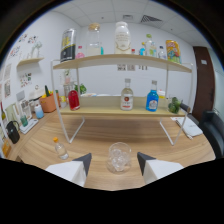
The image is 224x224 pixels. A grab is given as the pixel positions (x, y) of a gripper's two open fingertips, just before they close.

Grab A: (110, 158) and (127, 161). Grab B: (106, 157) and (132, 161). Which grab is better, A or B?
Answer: B

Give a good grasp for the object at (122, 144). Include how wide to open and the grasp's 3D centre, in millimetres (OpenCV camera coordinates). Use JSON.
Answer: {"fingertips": [[104, 157], [134, 158]], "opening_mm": 88, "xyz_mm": [22, 137, 235]}

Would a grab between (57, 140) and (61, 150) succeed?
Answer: Yes

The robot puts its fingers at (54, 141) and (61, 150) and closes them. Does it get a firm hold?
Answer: Yes

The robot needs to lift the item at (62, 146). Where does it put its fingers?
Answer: [[52, 148], [63, 142]]

